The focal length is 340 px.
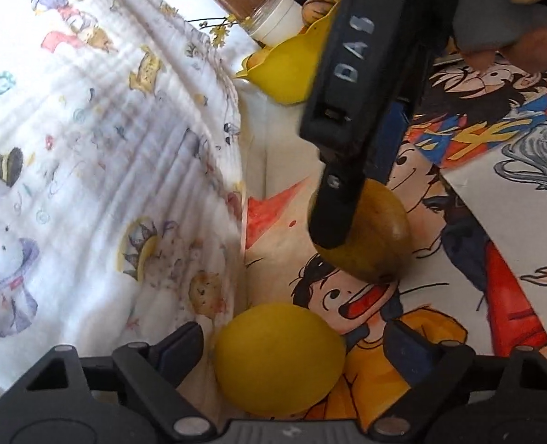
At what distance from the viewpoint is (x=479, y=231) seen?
151 millimetres

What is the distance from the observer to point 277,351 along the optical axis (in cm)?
13.3

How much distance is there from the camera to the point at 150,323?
0.119 meters

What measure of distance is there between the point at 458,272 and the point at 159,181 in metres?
0.157

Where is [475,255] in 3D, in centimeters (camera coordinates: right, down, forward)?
(9.8, 1.5, 14.5)

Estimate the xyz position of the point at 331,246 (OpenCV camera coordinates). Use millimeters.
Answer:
(27, 11, 159)

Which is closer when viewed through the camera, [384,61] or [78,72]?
[384,61]

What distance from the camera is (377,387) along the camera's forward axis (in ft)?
0.446

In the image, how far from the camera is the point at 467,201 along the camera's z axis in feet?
0.529

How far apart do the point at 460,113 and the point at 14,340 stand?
29.2cm

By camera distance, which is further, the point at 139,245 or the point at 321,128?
the point at 139,245

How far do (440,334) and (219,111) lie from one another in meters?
0.291

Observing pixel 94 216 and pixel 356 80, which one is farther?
pixel 94 216

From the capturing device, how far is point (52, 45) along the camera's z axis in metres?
0.135

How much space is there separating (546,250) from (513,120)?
0.363 ft

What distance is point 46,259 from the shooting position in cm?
9.3

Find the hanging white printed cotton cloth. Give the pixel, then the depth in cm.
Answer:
(73, 119), 13.1 cm

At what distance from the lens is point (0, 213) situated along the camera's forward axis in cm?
8.4
